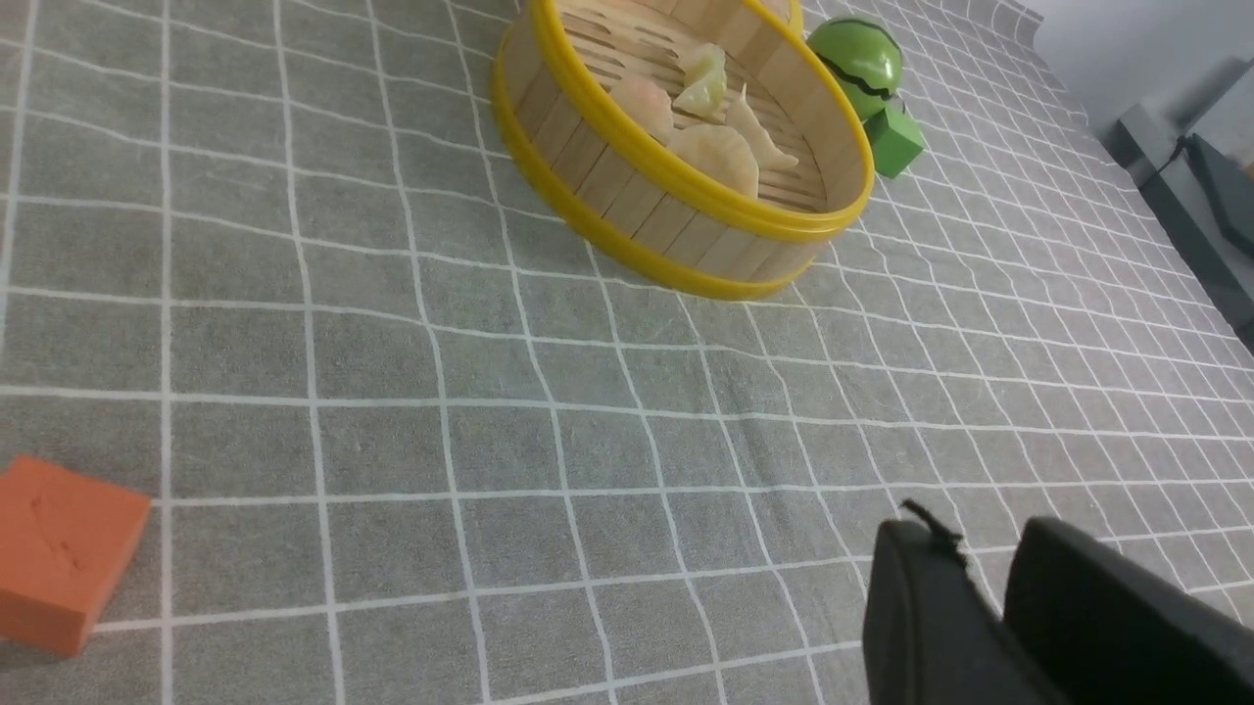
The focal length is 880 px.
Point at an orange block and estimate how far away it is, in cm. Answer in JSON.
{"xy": [72, 517], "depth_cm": 23.4}
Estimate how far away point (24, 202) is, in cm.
31.1
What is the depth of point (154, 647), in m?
0.26
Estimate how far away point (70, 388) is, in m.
0.28
